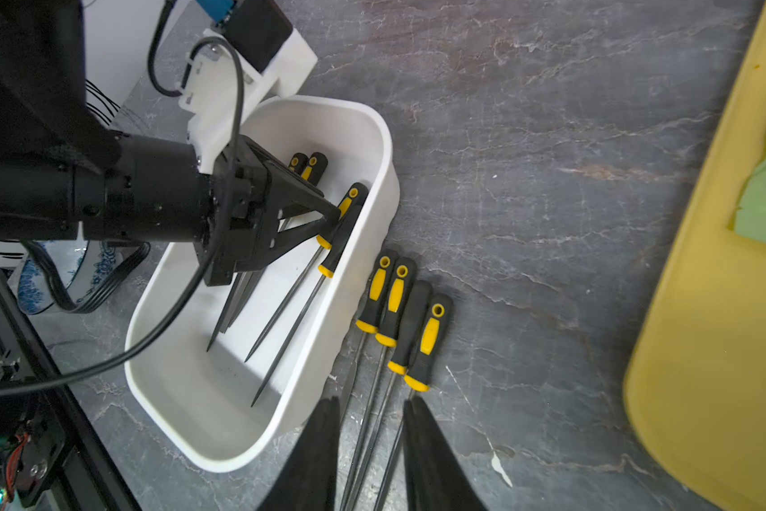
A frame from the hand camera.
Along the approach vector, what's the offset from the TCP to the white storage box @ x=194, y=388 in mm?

104

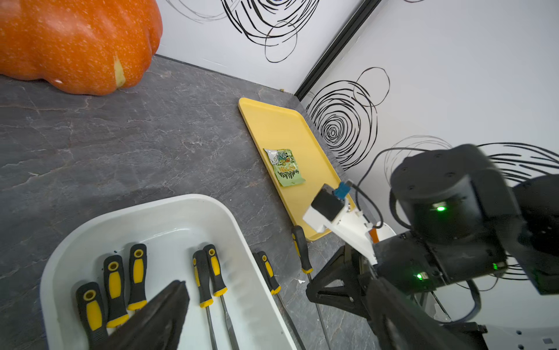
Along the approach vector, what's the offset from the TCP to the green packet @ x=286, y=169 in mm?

369

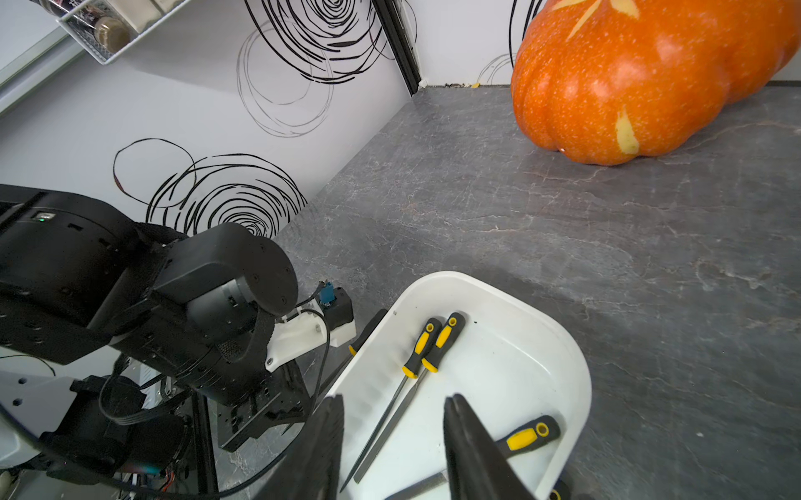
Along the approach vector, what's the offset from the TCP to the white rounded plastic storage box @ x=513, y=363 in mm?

123

